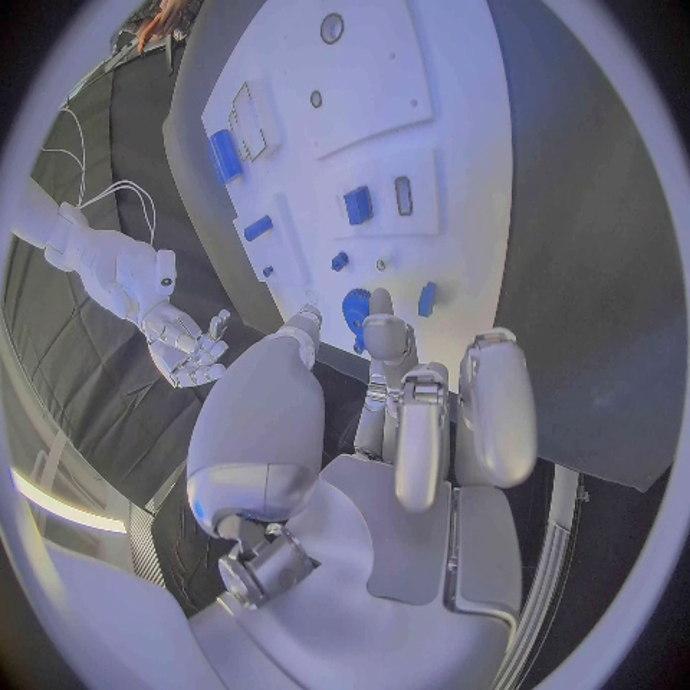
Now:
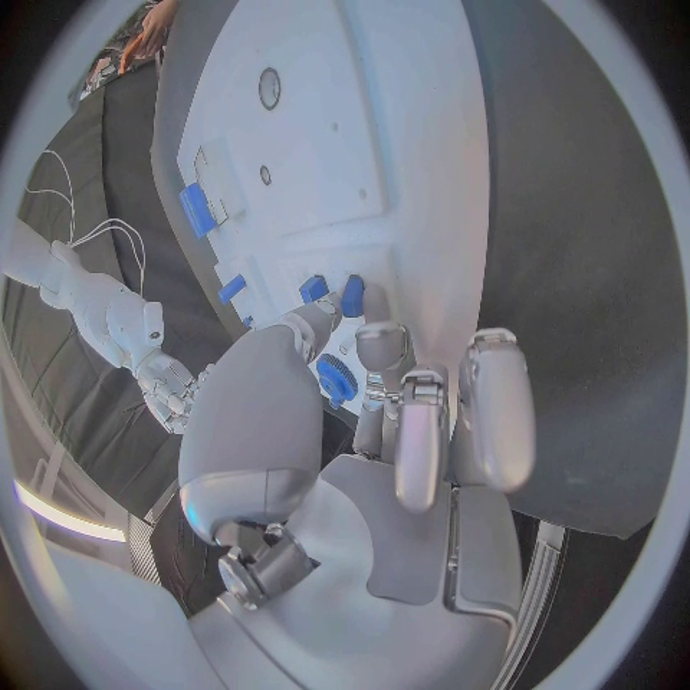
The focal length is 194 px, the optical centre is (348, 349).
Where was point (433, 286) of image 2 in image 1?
[471, 183]
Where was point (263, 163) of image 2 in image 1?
[316, 88]
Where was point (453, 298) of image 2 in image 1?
[489, 192]
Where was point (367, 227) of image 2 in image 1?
[413, 136]
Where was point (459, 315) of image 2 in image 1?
[494, 208]
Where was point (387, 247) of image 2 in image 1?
[432, 150]
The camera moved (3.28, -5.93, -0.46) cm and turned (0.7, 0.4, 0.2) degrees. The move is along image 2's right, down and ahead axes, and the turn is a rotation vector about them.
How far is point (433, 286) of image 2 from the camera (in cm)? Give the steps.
In image 1: (471, 183)
Lens distortion: too large to triangulate
Depth ≈ 10.2 cm
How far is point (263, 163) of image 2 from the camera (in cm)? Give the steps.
In image 1: (316, 88)
Lens distortion: too large to triangulate
Depth ≈ 10.9 cm
